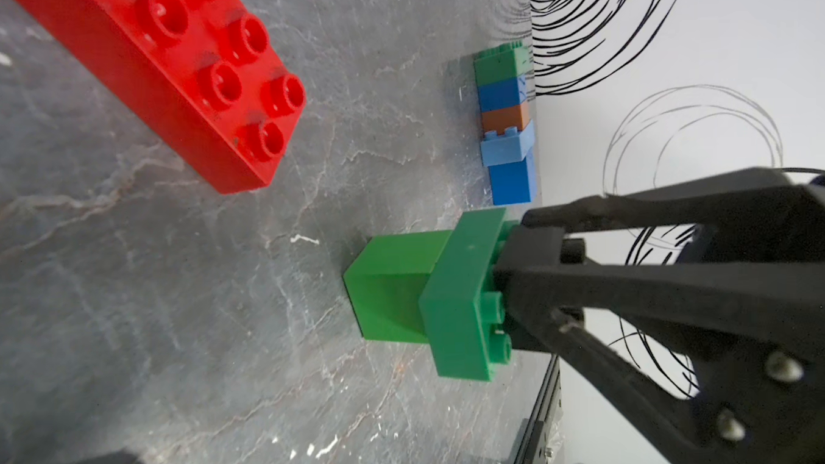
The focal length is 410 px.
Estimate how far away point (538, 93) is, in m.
0.628
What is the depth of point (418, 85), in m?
0.237
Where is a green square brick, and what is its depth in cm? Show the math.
Position in the image: (385, 278)
Endpoints: (378, 339), (402, 235)
Size in the image = sqrt((402 - 378)^2 + (339 - 235)^2) = 107 px
True size ≈ 4.3 cm
Depth = focal length * true size / size in the image = 410 * 4.3 / 107 = 16.5 cm
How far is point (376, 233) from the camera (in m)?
0.191
